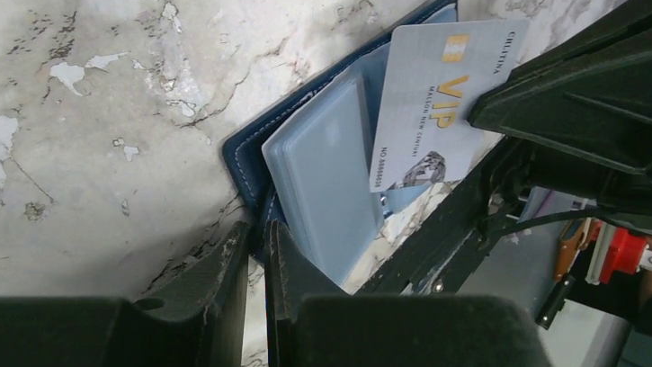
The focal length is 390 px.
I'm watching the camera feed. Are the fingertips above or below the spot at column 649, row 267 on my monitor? above
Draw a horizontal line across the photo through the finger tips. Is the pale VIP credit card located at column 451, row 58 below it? no
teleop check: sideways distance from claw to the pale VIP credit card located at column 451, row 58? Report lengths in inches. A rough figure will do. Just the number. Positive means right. 3
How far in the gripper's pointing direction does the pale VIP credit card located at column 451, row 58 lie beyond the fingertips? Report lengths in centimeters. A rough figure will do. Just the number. 6
